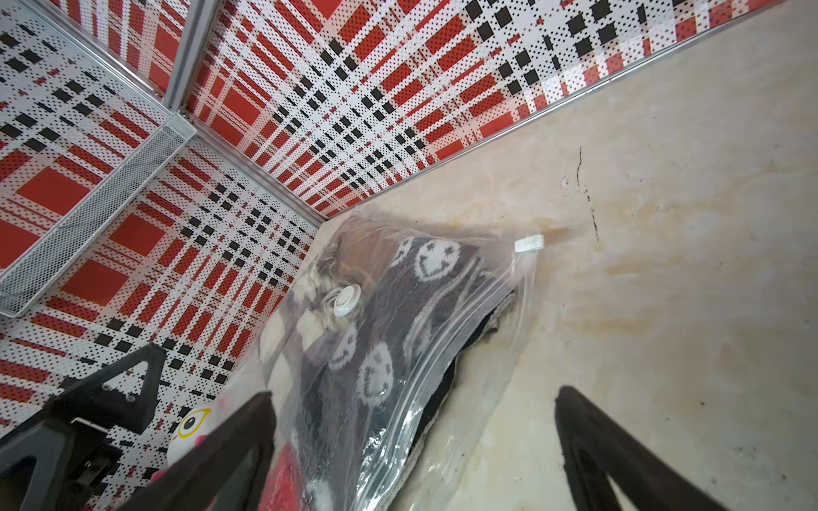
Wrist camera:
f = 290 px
The gap from the gripper tips to the round white valve at (347, 299) is around 36 cm.
